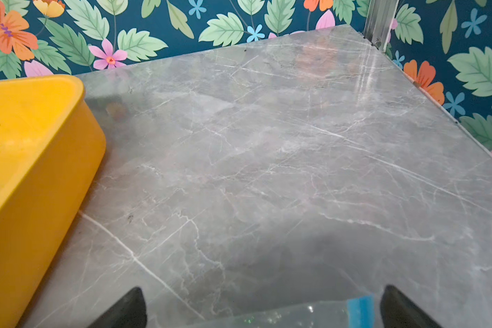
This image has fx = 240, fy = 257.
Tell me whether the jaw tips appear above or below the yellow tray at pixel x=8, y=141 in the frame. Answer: In the frame, the jaw tips are below the yellow tray at pixel x=8, y=141.
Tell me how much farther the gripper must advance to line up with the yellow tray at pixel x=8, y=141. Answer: Roughly 18.8 cm.
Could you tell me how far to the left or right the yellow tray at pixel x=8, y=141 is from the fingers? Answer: For the yellow tray at pixel x=8, y=141: 28.7 cm left.
